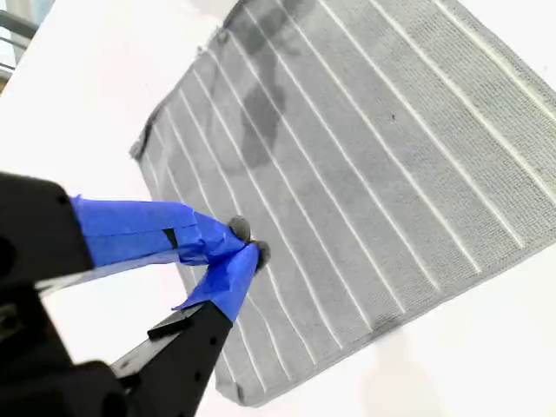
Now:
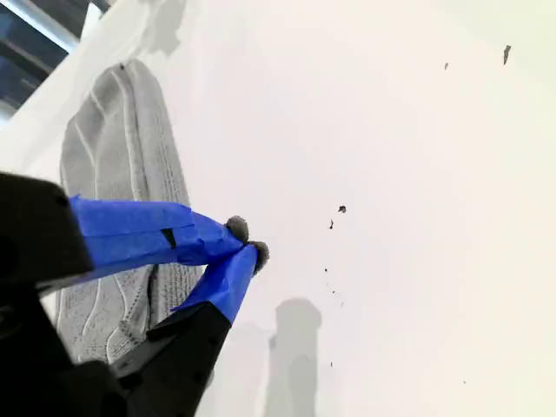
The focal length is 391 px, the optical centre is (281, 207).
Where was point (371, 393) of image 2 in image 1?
[467, 323]
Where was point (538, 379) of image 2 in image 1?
out of view
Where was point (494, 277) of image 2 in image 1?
[545, 247]
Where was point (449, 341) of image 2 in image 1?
[517, 289]
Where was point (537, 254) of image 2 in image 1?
out of view
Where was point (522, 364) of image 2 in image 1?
out of view
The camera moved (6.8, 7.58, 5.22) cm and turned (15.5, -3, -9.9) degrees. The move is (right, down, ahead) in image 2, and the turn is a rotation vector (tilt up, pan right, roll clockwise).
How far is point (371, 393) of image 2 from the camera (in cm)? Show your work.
Same point in image 1: (467, 323)
Lens distortion: small
Without the rotation = (467, 323) rotated by (-15.5, 3, 9.9) degrees = (485, 497)
Shift in x = 485 − 371 = 114 px
Pixels from centre = 485 − 281 = 204 px
Depth = (focal length × move right − pixels from centre × move ahead) / shift = (391 × 6.8 − 204 × 5.22) / 114 = (2658.8 − 1064.88) / 114 = 1593.92 / 114 = 14.0 cm
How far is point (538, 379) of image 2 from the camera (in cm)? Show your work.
Same point in image 1: out of view, so can't triangulate
Depth ≈ 11.5 cm
